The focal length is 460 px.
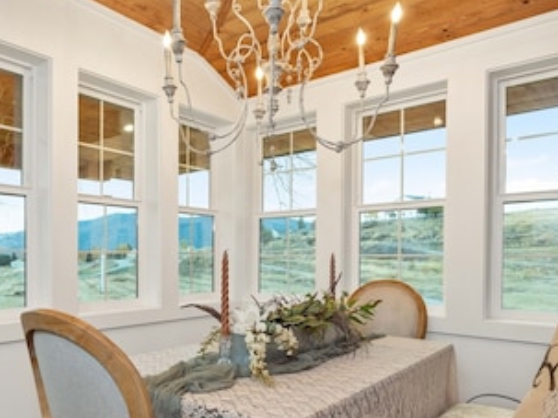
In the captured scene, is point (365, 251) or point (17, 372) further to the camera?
point (365, 251)

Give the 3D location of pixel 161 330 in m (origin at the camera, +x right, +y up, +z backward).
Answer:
(-0.87, -0.89, -3.16)

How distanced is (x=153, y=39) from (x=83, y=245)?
155cm

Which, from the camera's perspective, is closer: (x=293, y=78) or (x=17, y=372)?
(x=17, y=372)

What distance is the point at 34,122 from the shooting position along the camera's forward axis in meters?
2.57

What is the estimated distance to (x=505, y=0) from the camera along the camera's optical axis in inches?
123

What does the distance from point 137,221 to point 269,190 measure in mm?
1363

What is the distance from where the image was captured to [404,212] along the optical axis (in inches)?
140

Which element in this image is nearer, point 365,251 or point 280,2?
point 280,2

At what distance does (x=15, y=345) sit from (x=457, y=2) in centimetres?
326

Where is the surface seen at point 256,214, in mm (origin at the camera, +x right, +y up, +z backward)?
(-239, -68, -4227)

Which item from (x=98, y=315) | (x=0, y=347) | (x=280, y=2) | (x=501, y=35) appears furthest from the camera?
(x=501, y=35)

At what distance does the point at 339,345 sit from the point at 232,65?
259 centimetres

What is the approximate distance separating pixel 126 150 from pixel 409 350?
89.3 inches

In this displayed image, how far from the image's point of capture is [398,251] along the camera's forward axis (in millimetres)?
3552

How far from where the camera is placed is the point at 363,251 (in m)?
3.68

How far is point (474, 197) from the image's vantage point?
3.19 metres

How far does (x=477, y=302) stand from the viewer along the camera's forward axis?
10.2 feet

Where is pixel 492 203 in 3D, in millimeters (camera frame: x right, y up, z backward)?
(1286, 4, -3252)

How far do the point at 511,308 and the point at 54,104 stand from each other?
305 cm

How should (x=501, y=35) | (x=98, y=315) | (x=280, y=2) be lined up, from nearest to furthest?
(x=280, y=2)
(x=98, y=315)
(x=501, y=35)

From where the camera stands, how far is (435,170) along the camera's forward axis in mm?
3508

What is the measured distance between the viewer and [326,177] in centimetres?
370
